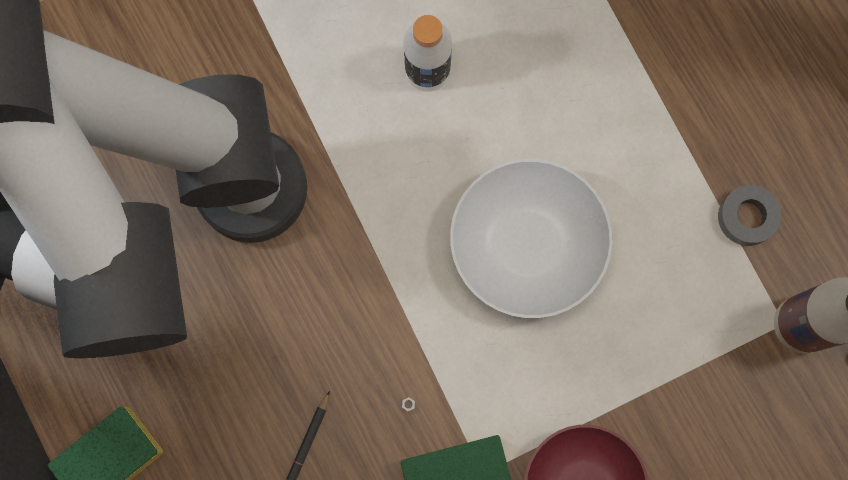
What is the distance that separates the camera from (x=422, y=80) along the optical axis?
121.2 centimetres

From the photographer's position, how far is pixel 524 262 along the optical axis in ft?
3.961

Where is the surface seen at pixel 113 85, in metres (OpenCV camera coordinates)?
(-0.233, -0.116, 0.843)

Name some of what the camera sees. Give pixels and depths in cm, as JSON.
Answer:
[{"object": "bottle", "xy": [427, 54], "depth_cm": 115.1}, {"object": "bowl", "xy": [531, 238], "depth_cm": 121.2}]

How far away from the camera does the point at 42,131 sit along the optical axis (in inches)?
30.03

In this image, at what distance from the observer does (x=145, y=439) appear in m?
1.146

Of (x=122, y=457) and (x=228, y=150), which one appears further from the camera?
(x=122, y=457)

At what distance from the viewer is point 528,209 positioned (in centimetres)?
121.8

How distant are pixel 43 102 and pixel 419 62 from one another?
49.3 centimetres

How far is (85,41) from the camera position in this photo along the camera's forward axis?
4.136 feet

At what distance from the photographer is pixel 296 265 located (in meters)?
1.212

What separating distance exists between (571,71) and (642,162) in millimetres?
129

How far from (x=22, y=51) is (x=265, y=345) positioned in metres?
0.524

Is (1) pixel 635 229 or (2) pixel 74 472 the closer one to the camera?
(2) pixel 74 472

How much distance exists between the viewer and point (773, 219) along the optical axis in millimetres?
1200

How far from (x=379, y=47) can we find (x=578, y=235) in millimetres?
305

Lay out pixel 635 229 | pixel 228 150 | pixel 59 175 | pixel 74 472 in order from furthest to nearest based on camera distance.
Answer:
pixel 635 229 → pixel 74 472 → pixel 228 150 → pixel 59 175

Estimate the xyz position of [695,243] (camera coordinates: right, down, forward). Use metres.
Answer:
(0.293, 0.004, 1.215)
